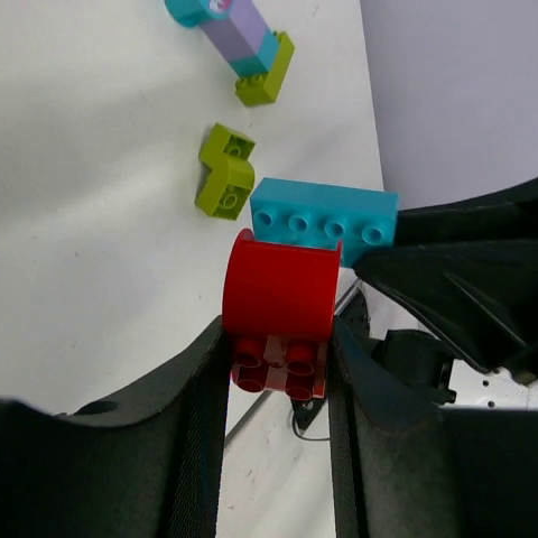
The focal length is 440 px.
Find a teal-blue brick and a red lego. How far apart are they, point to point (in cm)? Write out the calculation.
Teal-blue brick: pixel (303, 213), depth ≈ 18.3 cm
Red lego: pixel (280, 286), depth ≈ 12.3 cm
Offset in the image plane ≈ 2.9 cm
Depth offset = 18.3 − 12.3 = 6.0 cm
Total distance = √(offset in the image plane² + depth offset²) = √(2.9² + 6.0²) = 6.7 cm
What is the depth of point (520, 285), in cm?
17.5
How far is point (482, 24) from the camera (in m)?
0.533
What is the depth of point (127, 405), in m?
0.075
